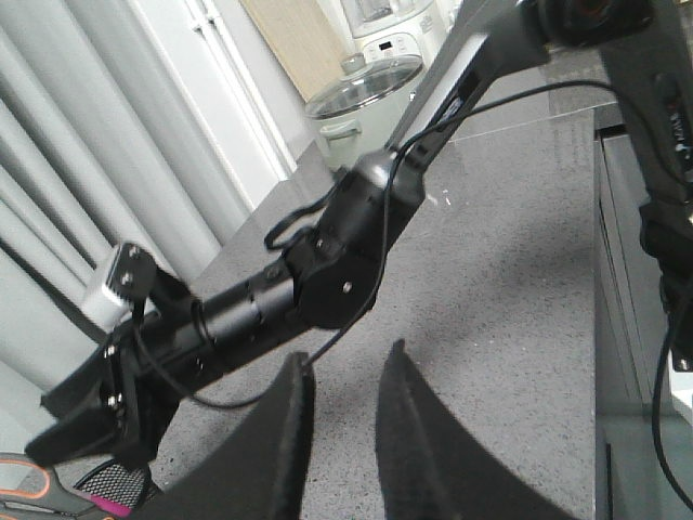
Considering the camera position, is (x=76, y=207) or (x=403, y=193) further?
(x=76, y=207)

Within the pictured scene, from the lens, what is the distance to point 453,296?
0.608m

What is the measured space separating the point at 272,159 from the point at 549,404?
824 millimetres

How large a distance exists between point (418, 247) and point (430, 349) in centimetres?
19.5

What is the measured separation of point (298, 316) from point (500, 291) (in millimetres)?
297

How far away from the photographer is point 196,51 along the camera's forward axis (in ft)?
3.278

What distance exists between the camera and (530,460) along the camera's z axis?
0.413 meters

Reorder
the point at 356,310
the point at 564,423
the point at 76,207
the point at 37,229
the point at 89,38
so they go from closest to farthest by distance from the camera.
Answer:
the point at 356,310 < the point at 564,423 < the point at 37,229 < the point at 76,207 < the point at 89,38

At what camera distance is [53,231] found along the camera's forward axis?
2.380 feet

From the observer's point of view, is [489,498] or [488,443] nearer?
[489,498]

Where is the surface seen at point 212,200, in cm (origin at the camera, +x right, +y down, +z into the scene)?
(-25.2, -7.1, 100.1)

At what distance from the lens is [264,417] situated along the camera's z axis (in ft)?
0.274

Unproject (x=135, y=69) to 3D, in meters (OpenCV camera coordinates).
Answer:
(-0.352, -0.281, 0.898)

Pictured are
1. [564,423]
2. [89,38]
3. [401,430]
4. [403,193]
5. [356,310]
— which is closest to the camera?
[401,430]

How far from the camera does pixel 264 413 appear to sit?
85 millimetres

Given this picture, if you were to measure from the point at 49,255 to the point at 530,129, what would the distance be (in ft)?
2.431

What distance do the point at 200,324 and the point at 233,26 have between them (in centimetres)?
88.9

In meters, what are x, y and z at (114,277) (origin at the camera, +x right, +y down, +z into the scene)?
(-0.141, 0.024, 0.326)

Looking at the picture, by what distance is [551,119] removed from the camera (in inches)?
34.48

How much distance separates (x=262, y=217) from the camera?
102.9 cm

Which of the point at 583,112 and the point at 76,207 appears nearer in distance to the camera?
the point at 76,207

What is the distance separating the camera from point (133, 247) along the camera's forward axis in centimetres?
34.1

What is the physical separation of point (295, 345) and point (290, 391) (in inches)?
22.50
